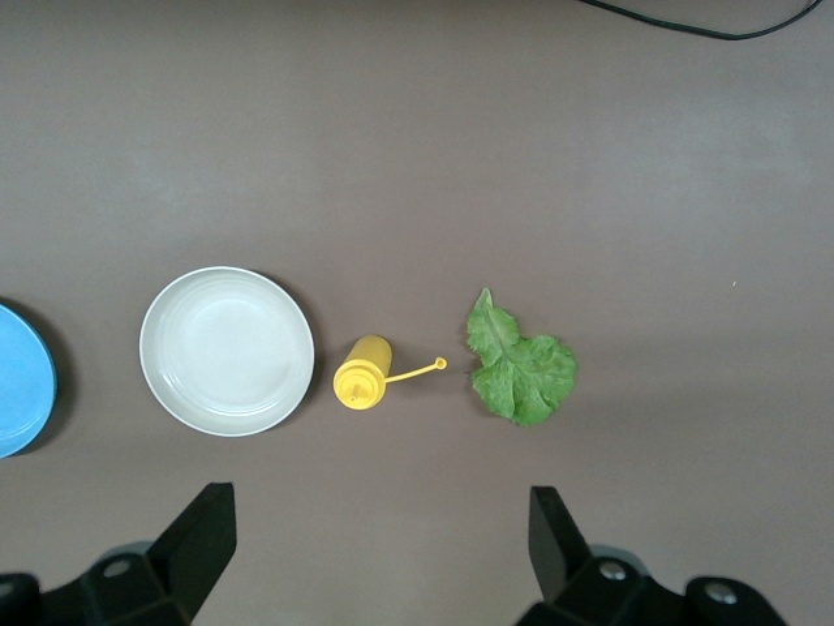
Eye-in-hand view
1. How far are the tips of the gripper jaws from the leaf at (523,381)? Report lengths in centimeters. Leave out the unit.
44.6
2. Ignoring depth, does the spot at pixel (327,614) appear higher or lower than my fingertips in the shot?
lower
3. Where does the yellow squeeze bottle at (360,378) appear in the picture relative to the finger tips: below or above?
above
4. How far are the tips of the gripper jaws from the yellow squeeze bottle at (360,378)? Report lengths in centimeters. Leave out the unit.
29.0
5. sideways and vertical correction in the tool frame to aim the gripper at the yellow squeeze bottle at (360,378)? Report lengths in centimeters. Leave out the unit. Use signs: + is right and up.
(-4.0, -3.0)
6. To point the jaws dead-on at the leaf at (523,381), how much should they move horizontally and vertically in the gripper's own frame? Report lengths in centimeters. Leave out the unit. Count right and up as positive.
(13.5, -6.7)
